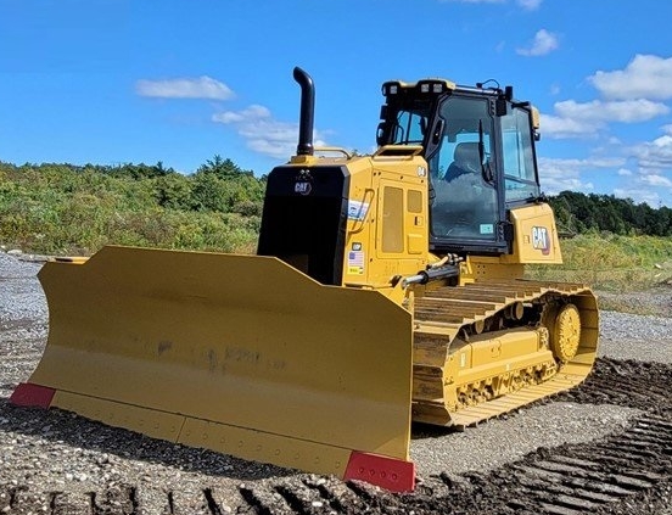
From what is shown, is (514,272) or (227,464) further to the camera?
(514,272)

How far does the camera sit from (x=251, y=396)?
5624 mm

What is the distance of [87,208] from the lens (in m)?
26.7

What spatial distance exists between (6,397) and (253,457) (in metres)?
2.83

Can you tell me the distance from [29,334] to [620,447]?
26.1ft

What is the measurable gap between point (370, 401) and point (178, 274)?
1805mm

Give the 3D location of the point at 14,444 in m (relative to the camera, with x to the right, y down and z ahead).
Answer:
(-2.23, 1.30, 5.48)

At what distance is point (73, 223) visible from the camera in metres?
24.9

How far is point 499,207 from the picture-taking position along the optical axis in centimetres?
778

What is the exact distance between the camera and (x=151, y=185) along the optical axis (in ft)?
125

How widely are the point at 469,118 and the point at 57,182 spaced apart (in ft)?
107

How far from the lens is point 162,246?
24.3 meters

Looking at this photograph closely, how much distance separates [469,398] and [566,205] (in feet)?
140

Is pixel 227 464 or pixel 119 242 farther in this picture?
pixel 119 242

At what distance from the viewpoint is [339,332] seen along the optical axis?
17.7 feet

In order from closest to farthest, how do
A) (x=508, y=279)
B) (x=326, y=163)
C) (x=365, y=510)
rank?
(x=365, y=510)
(x=326, y=163)
(x=508, y=279)

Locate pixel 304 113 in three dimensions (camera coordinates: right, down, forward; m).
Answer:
(-0.27, -1.25, 6.83)

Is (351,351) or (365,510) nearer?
(365,510)

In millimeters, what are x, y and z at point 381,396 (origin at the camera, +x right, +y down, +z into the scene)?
(300, 913, 5185)

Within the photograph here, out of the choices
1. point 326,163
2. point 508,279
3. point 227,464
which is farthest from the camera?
point 508,279

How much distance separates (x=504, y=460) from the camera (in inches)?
225

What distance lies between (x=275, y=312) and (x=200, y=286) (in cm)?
66

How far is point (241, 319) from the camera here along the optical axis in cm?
576
